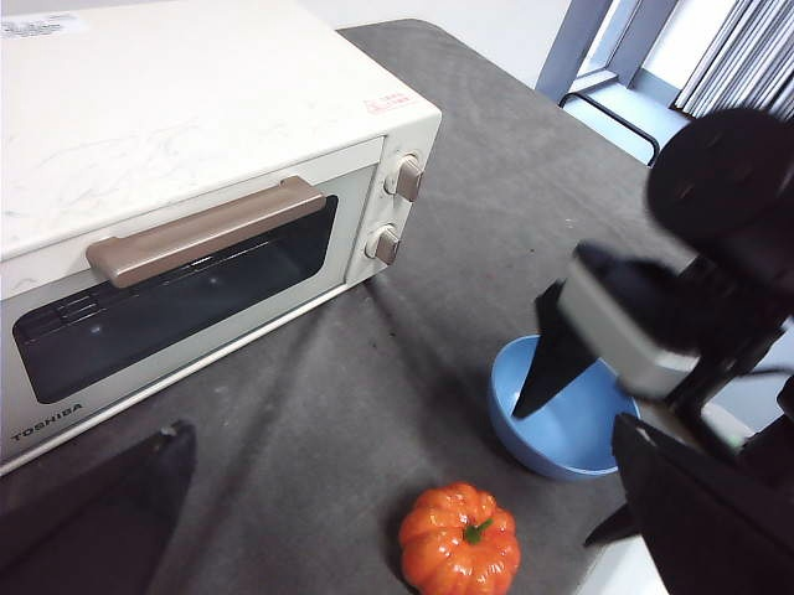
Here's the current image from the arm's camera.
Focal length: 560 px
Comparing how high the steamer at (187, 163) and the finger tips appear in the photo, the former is higher.
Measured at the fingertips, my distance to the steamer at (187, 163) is 26 cm.
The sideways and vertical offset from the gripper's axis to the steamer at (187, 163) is 13 cm to the left and 3 cm up.
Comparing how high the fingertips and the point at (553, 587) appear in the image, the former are higher.
